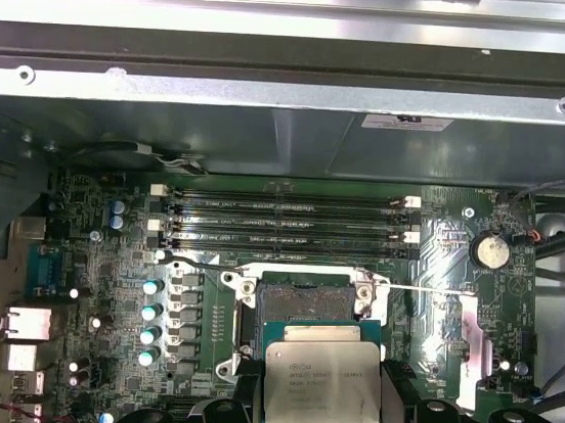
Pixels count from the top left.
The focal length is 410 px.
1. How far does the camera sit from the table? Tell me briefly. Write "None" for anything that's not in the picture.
None
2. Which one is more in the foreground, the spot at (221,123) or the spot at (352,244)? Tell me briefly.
The spot at (221,123), I think.
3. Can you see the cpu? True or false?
true
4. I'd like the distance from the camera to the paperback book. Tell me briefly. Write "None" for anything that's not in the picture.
None
